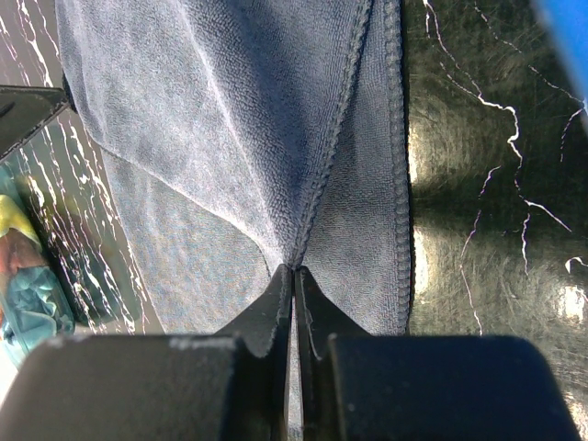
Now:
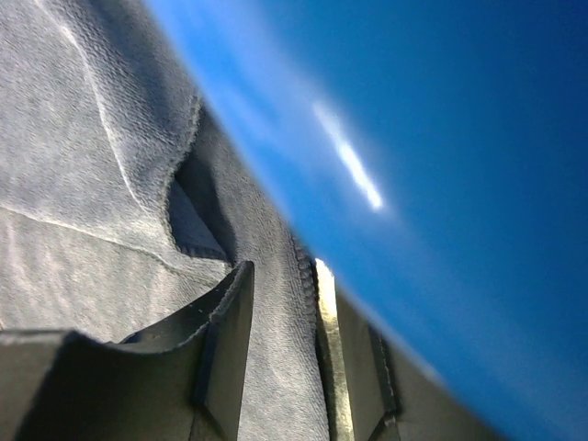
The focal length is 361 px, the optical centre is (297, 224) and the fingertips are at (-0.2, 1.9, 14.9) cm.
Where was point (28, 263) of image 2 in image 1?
[158, 216]
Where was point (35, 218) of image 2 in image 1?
[170, 185]
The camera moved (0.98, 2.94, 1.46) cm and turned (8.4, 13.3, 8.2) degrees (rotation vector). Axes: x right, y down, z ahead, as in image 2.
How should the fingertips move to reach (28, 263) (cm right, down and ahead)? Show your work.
In image 1: (158, 216)
Lens distortion: small
Without the rotation = (158, 216) rotated by (-8.4, -13.3, -8.2) degrees = (52, 301)
Shift in y = 301 - 263 = 38 px
Pixels from centre = 301 - 224 = 77 px
Depth = (focal length * move down - pixels from centre * move ahead) / shift = (361 * 2.94 - 77 * 1.46) / 38 = (1061.34 - 112.42) / 38 = 948.92 / 38 = 25.0 cm
Right of the camera ~ -19.0 cm
Down from the camera ~ 2.7 cm
Offset = (right, down, depth) - fingertips = (-19.0, 2.7, 25.0) - (-0.2, 1.9, 14.9) = (-18.8, 0.8, 10.1) cm
Between the fingers? no
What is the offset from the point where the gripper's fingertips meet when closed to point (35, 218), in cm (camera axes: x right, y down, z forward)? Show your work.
In image 1: (170, 185)
Lens distortion: small
Without the rotation = (170, 185) rotated by (-8.4, -13.3, -8.2) degrees = (65, 264)
Shift in y = 264 - 218 = 46 px
Pixels from centre = 264 - 224 = 40 px
Depth = (focal length * move down - pixels from centre * move ahead) / shift = (361 * 2.94 - 40 * 1.46) / 46 = (1061.34 - 58.4) / 46 = 1002.94 / 46 = 21.8 cm
Right of the camera ~ -16.1 cm
Down from the camera ~ -0.4 cm
Offset = (right, down, depth) - fingertips = (-16.1, -0.4, 21.8) - (-0.2, 1.9, 14.9) = (-15.9, -2.3, 6.9) cm
Between the fingers? no
